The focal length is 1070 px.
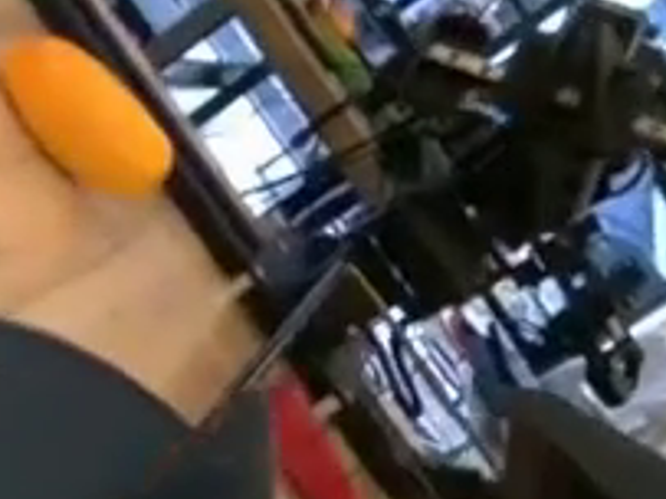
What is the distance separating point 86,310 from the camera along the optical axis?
538 mm

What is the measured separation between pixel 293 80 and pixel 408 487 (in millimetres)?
1244

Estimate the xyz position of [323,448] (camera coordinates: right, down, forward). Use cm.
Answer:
(-0.7, 12.8, 68.6)

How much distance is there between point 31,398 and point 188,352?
188 millimetres

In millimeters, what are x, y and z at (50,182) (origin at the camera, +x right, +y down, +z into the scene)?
(-159, -38, 592)

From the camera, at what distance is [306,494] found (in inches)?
25.10

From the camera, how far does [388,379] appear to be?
2.667ft

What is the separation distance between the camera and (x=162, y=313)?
621 mm

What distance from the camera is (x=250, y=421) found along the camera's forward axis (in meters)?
0.097

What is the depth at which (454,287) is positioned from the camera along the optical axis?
74.2cm

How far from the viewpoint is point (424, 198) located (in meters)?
0.722

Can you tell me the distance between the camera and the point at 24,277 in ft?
1.631

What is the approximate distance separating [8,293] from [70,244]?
0.093 meters

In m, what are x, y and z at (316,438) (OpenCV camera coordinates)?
(-0.012, 0.122, 0.689)

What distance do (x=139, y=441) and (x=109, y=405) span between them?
22mm

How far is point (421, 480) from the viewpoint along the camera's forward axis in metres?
0.796
